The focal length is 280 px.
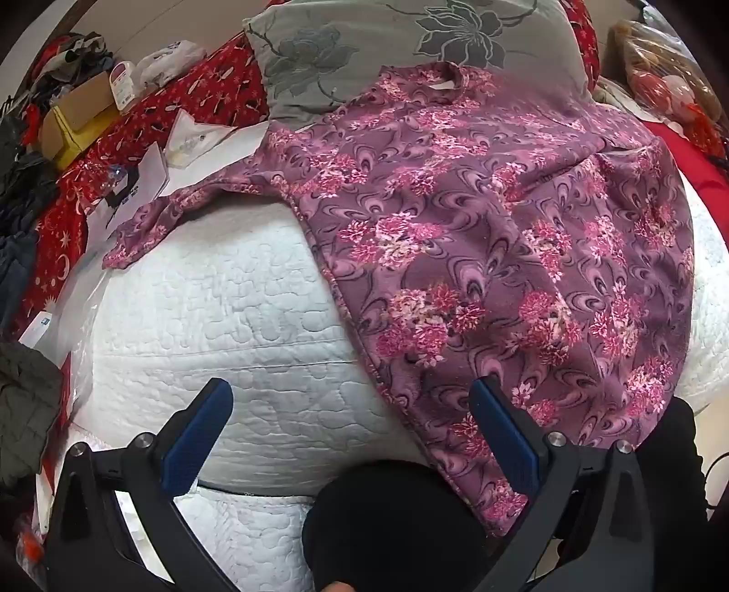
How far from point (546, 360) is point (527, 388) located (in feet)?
0.08

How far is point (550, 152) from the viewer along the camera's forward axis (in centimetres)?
21.4

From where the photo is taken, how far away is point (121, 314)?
0.899ft

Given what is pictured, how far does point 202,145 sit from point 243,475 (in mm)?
605

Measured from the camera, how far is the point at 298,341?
21.2 centimetres

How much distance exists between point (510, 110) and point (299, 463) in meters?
0.51

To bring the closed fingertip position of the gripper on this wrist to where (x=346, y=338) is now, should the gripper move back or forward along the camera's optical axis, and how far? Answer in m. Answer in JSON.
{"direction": "forward", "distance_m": 0.074}

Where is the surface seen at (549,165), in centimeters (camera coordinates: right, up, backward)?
(19.9, 13.8, -20.9)

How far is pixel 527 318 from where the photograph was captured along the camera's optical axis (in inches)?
6.25

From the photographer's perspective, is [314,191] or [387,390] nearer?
[387,390]

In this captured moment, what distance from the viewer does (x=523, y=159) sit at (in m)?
0.22

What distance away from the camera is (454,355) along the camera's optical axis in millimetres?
175

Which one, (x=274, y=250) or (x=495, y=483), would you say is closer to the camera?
(x=495, y=483)

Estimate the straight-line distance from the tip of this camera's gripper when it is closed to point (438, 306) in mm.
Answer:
86

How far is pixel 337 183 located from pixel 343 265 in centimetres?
9.4

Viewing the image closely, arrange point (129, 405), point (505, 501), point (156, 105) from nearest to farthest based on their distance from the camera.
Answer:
point (505, 501)
point (129, 405)
point (156, 105)

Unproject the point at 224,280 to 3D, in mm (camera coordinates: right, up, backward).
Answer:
(-127, 19, -250)

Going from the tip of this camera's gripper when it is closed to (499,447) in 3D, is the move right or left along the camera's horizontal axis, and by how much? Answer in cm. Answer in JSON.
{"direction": "right", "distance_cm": 5.0}

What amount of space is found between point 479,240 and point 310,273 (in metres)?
0.14

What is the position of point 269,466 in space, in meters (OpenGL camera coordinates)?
(-0.073, -0.140, -0.196)

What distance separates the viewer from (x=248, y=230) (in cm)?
27.0

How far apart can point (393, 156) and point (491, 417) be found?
26.0cm

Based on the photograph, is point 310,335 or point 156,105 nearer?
point 310,335

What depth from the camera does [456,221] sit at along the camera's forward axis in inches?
7.94

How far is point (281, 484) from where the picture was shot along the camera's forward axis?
7.70 inches

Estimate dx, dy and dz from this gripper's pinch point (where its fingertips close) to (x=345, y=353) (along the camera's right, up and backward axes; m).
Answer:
(-0.007, -0.004, -0.071)

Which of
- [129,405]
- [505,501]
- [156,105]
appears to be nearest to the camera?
[505,501]
